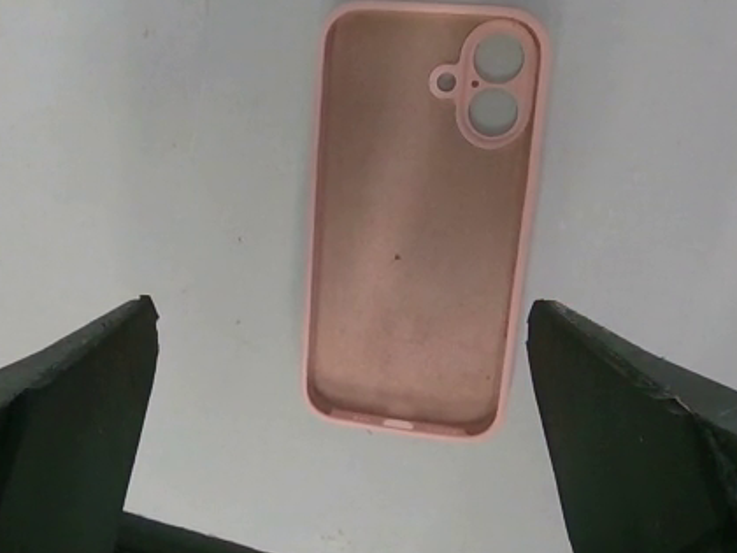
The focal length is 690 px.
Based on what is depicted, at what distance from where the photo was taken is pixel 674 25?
215 mm

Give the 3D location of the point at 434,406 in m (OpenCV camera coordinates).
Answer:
(0.025, 0.049, 0.265)

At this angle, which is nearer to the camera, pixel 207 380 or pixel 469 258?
pixel 469 258

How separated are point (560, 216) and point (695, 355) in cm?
6.9

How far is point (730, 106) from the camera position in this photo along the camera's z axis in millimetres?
220

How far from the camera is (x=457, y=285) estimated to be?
0.250m

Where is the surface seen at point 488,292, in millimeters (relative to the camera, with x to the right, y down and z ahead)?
(43, 5, 249)

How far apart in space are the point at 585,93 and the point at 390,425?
13.9 cm

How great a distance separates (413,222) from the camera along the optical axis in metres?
0.246

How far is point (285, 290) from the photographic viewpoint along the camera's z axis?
0.856 ft

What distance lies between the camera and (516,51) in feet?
0.737

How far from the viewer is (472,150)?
0.773 feet

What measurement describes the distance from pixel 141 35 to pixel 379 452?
0.181 m

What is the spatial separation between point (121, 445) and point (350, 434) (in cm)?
15.4

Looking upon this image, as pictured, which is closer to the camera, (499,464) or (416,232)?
(416,232)

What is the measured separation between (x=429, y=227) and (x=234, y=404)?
0.107m

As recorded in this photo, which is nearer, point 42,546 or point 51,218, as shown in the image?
point 42,546

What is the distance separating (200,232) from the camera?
259 millimetres

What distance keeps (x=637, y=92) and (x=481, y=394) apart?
120mm

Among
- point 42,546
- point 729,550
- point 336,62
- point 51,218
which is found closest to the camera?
point 729,550

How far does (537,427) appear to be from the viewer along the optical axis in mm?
262

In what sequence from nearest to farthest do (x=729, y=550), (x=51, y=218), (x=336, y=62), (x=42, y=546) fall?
(x=729, y=550), (x=42, y=546), (x=336, y=62), (x=51, y=218)

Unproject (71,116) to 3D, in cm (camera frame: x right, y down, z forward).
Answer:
(-11.3, -6.1, 25.3)
